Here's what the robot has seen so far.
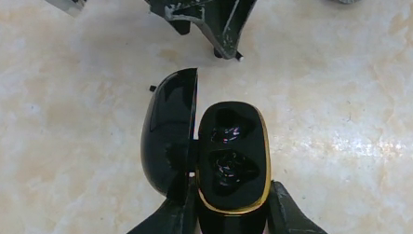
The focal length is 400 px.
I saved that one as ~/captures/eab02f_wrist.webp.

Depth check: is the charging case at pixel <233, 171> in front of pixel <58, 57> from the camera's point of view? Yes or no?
yes
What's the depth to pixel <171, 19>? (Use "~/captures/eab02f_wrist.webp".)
29.4 centimetres
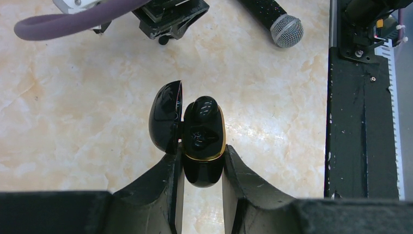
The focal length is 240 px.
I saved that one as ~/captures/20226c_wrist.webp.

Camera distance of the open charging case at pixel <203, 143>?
11.6 centimetres
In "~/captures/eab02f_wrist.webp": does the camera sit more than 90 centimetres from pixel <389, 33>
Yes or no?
no
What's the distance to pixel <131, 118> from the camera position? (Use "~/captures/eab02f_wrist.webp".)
40.3 centimetres
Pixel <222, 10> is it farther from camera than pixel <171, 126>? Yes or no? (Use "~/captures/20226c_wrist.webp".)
yes
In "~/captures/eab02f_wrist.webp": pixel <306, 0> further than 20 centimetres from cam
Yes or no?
yes
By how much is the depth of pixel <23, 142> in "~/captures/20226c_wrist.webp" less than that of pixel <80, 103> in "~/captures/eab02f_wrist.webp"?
11.3 centimetres
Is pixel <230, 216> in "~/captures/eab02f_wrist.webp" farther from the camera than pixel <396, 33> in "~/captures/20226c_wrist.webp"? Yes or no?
no
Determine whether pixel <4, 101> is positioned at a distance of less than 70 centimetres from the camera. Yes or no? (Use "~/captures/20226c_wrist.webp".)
yes
